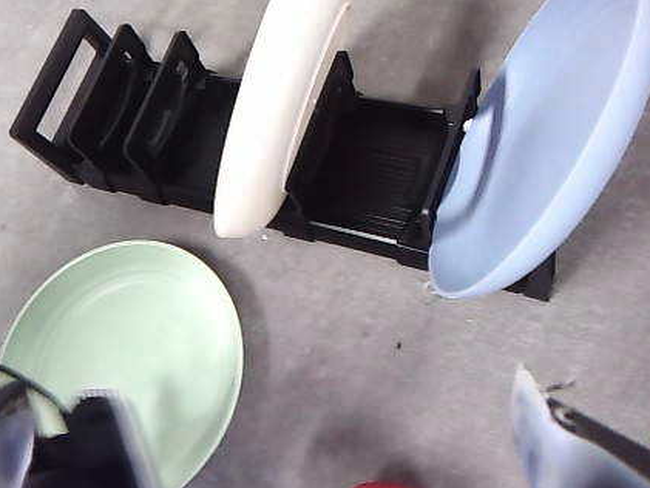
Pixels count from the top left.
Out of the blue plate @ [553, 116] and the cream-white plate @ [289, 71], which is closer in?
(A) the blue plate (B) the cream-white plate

B

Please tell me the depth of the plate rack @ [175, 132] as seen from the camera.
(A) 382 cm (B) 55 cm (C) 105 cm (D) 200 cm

B

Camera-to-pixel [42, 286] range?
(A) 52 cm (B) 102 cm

A

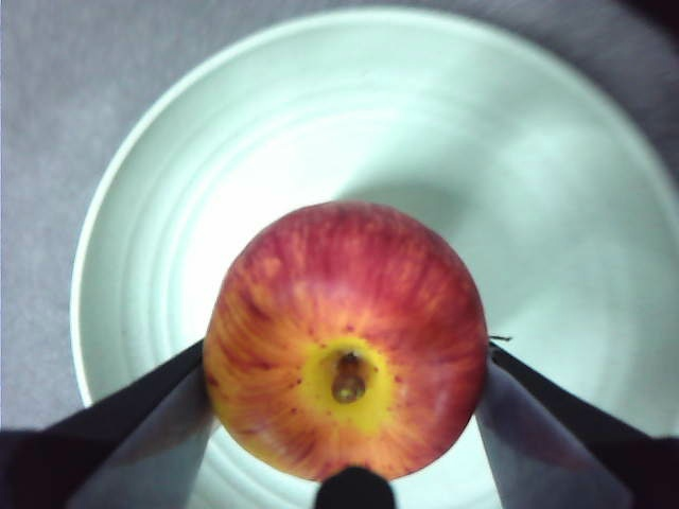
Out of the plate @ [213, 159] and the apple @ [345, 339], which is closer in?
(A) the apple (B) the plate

A

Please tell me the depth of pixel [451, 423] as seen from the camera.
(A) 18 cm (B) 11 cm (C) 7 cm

B

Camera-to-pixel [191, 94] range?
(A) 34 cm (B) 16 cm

B

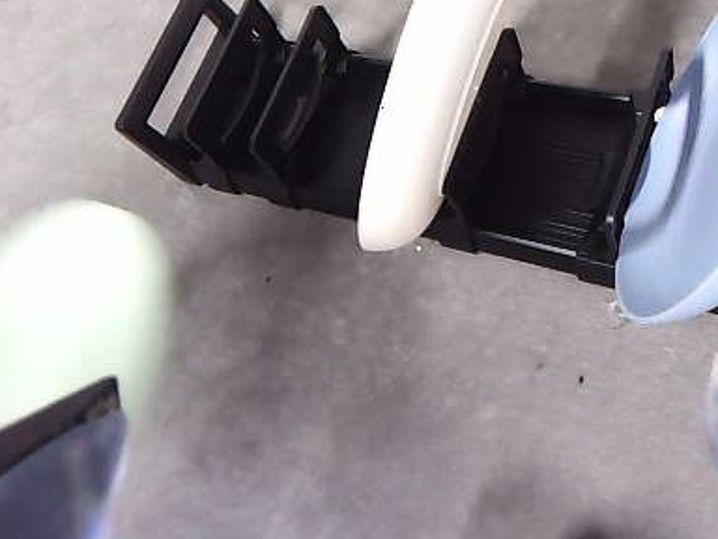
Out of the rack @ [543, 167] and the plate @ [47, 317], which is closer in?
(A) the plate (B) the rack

B

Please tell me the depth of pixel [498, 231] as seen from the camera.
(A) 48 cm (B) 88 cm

A

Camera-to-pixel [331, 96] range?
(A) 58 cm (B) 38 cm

A

